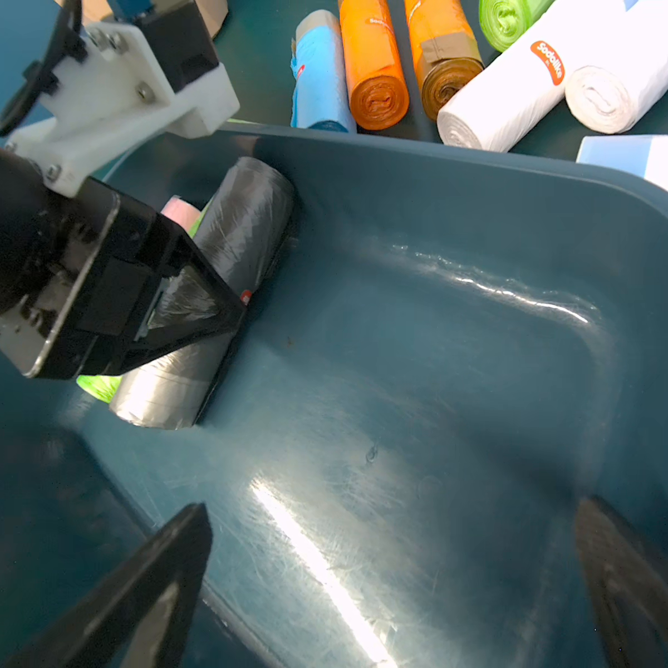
So is the orange roll at (373,57) left of the fingers, or right of them? left
need to line the fingers up with the blue roll at (320,93), which way, left or right? left
Up or down, in the image from the gripper's camera, to point the fingers at the orange roll at (373,57)? up
In the wrist cam, what up/down offset separates the end effector's pointing axis from the blue roll at (320,93), in millimeters? 103 up
